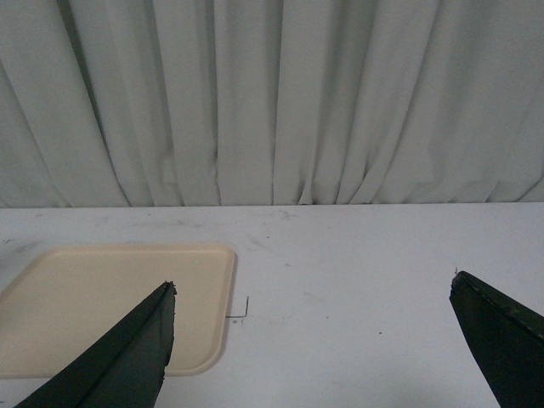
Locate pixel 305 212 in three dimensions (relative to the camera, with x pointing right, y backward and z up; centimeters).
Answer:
(6.3, -64.1, -0.8)

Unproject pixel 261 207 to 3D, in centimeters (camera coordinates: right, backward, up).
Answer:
(-2.1, -65.7, 0.0)

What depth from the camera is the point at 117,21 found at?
0.452 metres

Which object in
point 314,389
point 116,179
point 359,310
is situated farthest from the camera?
point 116,179

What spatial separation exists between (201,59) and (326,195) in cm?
32.6

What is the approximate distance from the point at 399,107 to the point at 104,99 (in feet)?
1.521

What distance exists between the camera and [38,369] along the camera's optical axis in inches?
14.40

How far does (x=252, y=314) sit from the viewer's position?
0.430 metres

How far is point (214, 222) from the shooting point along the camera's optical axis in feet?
2.017

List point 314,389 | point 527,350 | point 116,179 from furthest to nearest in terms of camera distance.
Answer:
point 116,179 > point 314,389 > point 527,350

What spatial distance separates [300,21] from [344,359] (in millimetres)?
432

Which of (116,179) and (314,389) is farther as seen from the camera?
(116,179)

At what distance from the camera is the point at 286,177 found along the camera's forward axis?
0.617 meters

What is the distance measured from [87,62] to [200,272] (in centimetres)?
35.2

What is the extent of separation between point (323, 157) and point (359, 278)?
0.222 metres

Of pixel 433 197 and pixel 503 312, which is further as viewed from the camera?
pixel 433 197

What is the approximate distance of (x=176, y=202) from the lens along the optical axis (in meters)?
0.656

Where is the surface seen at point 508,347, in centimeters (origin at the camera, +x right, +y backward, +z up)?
(5.5, -7.8, -3.2)

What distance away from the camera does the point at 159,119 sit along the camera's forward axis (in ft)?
1.793

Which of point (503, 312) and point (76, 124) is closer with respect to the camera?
point (503, 312)

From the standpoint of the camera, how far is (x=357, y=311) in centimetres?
43.4

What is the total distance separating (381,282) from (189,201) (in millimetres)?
376

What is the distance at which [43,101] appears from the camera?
0.518 metres
